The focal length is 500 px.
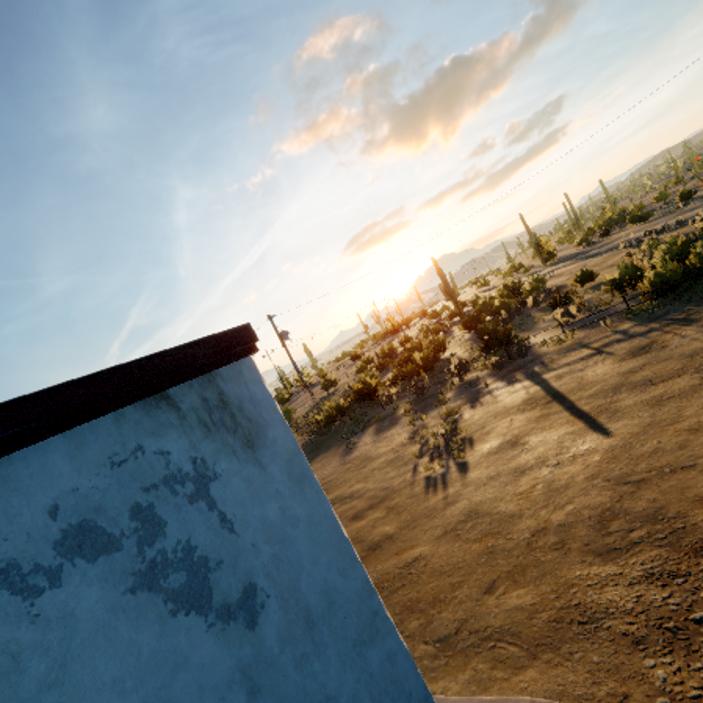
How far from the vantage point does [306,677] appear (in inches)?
134

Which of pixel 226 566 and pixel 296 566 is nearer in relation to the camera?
pixel 226 566

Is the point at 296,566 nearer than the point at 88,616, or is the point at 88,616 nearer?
the point at 88,616

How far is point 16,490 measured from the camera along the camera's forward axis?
2495 millimetres

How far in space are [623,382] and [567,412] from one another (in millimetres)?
1779

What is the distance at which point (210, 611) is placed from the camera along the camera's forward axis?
305cm

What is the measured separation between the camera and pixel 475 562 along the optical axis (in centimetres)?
885

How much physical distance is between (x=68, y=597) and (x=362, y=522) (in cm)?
1183

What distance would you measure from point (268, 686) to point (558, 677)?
4149 mm

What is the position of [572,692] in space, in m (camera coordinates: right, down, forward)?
(2.42, 3.77, 5.35)

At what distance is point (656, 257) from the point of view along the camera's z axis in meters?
26.5

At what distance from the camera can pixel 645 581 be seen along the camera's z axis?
21.3ft

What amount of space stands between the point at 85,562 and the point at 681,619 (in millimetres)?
6318

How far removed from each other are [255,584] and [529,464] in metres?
10.0

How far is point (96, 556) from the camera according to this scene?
2.66m

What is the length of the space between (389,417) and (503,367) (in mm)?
6334

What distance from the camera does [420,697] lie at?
422cm

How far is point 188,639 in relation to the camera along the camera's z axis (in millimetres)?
2863

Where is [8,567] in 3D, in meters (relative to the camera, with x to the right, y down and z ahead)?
(-1.71, 1.08, 2.32)

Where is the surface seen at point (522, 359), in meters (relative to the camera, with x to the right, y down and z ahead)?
(8.08, 0.51, 24.45)

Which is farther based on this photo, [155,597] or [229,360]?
[229,360]

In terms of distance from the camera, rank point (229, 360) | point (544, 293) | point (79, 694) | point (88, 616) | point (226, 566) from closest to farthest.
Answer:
point (79, 694) → point (88, 616) → point (226, 566) → point (229, 360) → point (544, 293)

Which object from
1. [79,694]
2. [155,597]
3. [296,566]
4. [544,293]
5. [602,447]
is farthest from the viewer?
[544,293]
